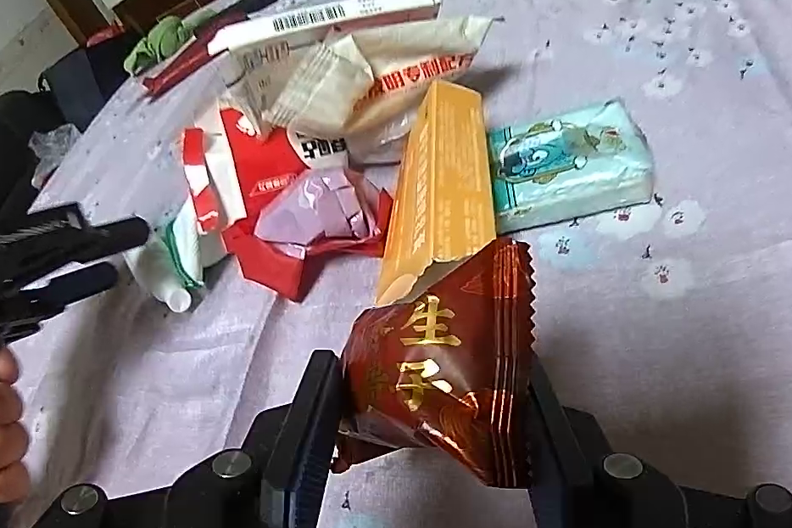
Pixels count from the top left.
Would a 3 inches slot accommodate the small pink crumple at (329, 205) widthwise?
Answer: Yes.
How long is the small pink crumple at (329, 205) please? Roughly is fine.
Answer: Around 2 inches.
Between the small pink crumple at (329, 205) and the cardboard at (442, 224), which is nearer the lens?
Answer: The cardboard.
